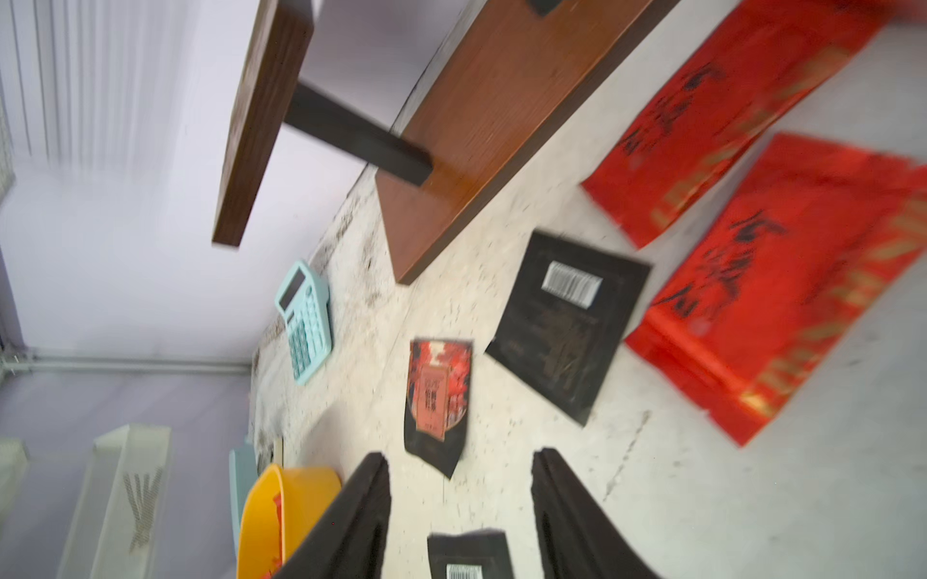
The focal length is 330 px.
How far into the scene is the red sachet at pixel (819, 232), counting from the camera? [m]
0.117 meters
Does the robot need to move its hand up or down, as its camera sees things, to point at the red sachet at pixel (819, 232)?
up
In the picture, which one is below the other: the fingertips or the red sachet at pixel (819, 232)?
the fingertips
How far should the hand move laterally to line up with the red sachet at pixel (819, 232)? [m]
right 0.130 meters
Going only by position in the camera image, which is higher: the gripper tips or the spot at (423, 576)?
the gripper tips
